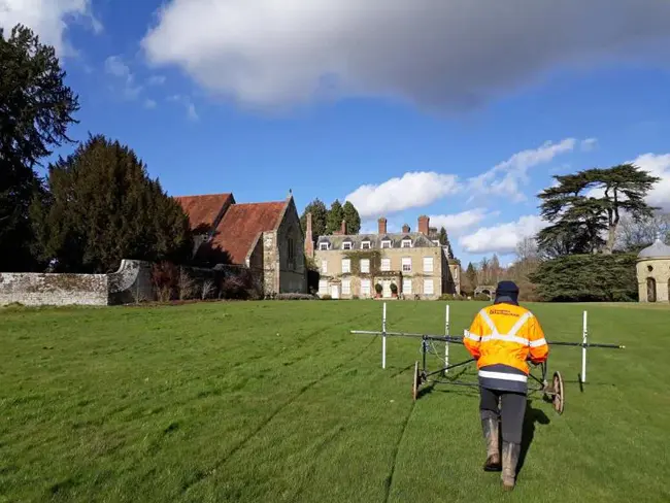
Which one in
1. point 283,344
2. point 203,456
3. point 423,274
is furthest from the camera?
point 423,274

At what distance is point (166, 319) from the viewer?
1750 centimetres

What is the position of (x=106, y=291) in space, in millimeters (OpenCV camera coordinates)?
(-10718, 1863, 23859)

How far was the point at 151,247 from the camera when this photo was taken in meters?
28.6

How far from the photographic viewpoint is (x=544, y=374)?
23.7ft

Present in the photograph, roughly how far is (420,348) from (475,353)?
7.45 metres

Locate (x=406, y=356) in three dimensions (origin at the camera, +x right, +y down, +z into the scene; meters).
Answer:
(1.60, 2.34, 11.38)

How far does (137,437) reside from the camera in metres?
5.29

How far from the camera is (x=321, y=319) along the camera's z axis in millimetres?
18719

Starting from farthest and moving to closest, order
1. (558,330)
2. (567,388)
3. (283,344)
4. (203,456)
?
(558,330)
(283,344)
(567,388)
(203,456)

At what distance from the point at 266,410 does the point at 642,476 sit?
412 centimetres

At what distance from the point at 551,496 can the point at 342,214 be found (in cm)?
7339

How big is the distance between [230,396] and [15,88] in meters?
31.3

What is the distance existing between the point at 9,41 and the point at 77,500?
1409 inches

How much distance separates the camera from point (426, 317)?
20234 millimetres

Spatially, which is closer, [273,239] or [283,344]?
[283,344]

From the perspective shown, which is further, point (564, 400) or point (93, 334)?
point (93, 334)

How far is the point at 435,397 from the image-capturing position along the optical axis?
762 cm

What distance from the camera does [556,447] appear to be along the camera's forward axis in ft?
18.4

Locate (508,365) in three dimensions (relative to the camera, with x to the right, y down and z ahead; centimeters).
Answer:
(168, 110, 491)

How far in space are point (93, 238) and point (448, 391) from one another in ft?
79.6

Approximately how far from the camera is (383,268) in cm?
5966

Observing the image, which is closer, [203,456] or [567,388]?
[203,456]
